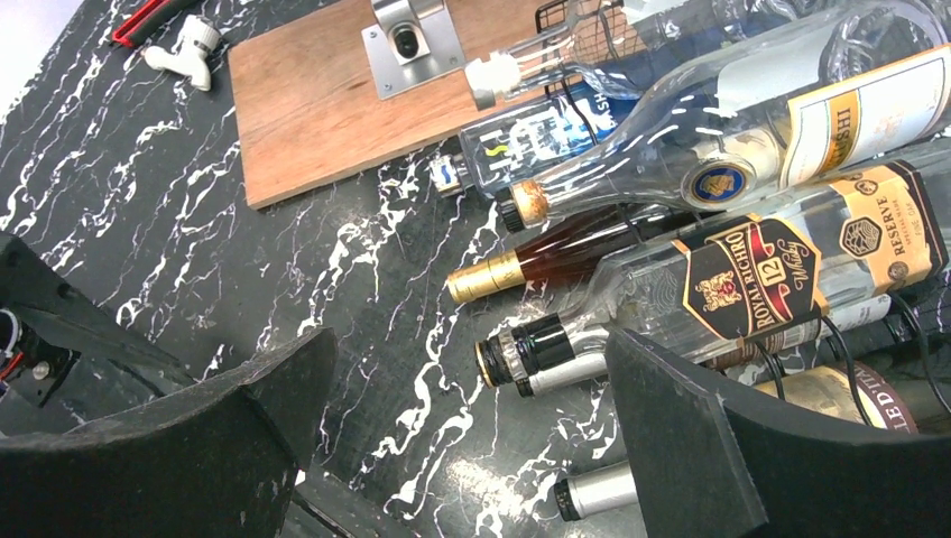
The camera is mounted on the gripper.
**Question:** If the camera panned right, would the whisky bottle seen at (781, 109)'s distance from the centre of the view grow?
**Answer:** no

**Question:** To shrink the gap between the black cap seen at (504, 196) and the whisky bottle seen at (781, 109), which way in the picture should the black cap seen at (504, 196) be slid, left or right?
**Answer:** right

